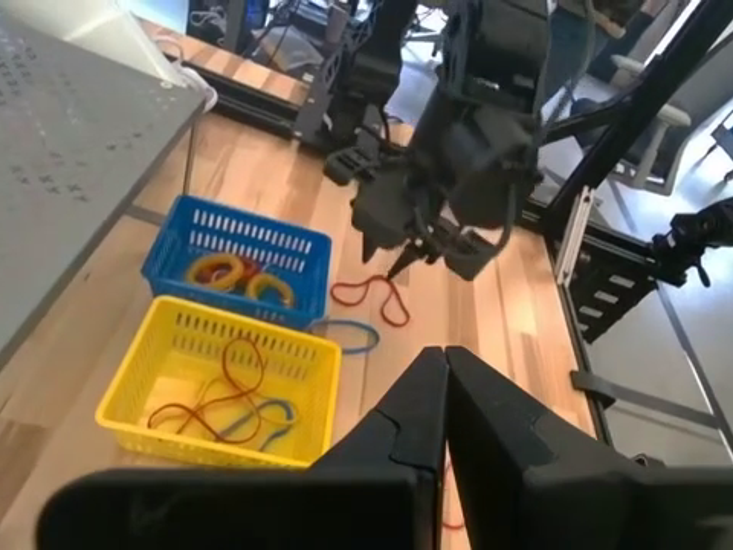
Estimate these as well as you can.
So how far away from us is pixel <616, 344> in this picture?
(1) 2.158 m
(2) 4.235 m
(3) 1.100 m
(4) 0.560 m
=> (1)
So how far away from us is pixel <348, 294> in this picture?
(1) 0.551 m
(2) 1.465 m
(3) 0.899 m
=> (1)
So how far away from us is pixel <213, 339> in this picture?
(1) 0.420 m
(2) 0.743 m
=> (1)
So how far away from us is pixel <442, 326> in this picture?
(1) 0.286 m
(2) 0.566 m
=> (2)
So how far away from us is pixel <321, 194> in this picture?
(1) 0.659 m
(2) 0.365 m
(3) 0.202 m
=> (1)
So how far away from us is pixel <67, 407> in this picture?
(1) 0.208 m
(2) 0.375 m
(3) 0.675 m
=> (2)
